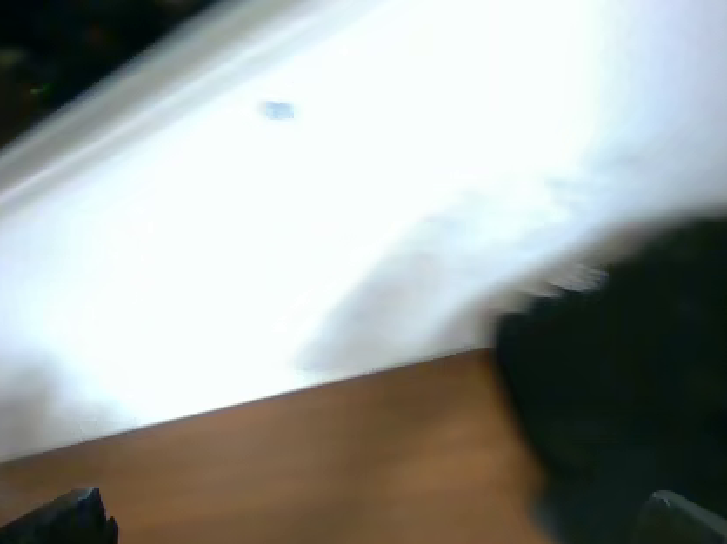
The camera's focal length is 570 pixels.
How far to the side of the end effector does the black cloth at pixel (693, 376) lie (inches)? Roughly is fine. Taken left-right from the claw, the black cloth at pixel (693, 376) is located 8 inches to the right.
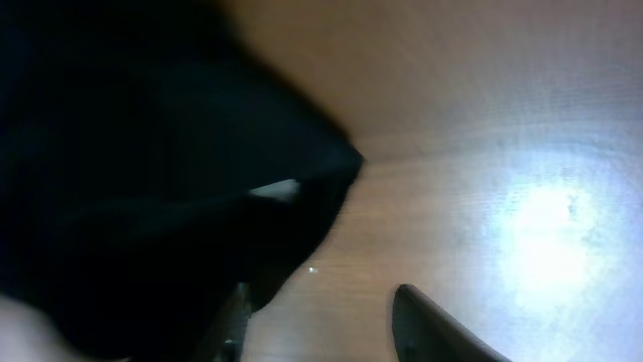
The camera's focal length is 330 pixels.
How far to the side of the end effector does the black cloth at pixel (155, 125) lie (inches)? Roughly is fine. Taken left-right from the claw, the black cloth at pixel (155, 125) is located 4 inches to the left.
